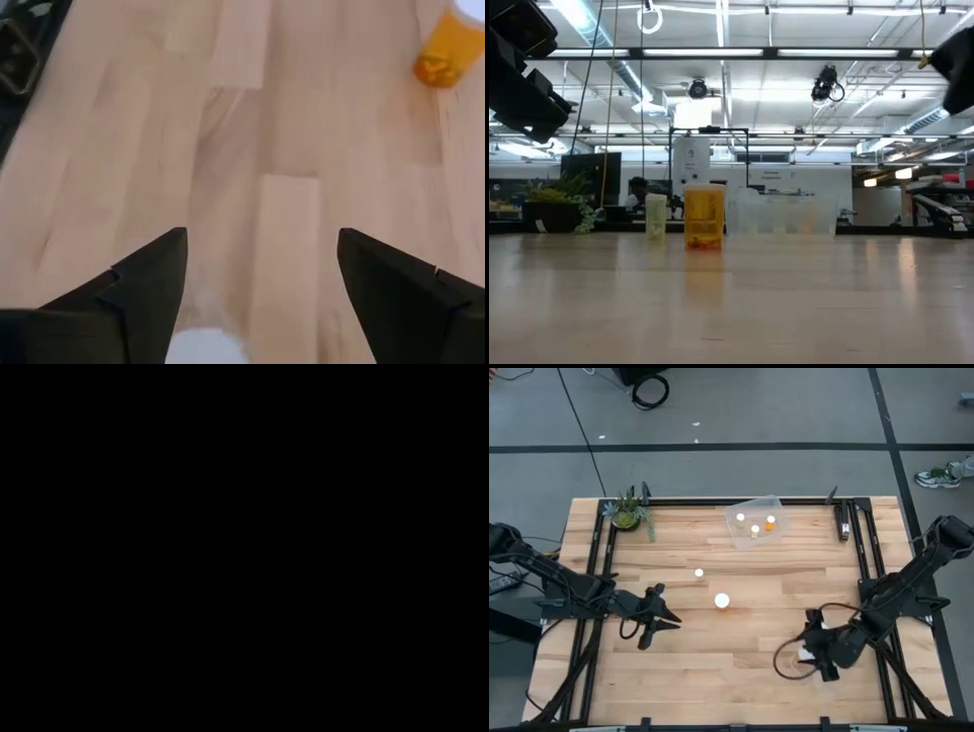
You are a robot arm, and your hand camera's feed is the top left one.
<question>Required end-effector translation to the white round cap @ 203,347? (in cm)</question>
<answer>left 3.1 centimetres, down 10.5 centimetres, forward 5.4 centimetres</answer>
